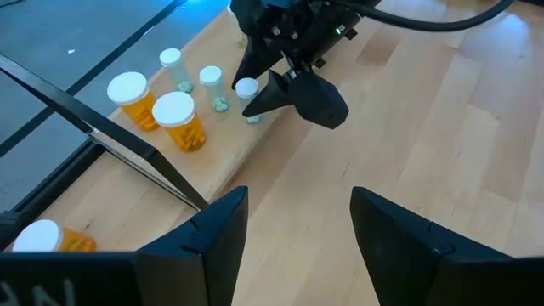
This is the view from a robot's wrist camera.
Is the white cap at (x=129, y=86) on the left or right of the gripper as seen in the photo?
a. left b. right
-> a
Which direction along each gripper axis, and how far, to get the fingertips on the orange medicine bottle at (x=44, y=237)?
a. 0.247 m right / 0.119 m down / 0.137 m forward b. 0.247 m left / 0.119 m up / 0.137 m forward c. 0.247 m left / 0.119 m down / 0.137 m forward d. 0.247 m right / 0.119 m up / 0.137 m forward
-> c
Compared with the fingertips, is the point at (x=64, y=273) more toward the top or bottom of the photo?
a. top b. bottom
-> b
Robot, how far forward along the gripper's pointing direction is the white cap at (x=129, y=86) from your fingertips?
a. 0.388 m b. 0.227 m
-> b
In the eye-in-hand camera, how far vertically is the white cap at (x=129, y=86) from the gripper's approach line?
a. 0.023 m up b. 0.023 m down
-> a
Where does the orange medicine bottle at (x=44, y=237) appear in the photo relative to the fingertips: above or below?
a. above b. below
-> b
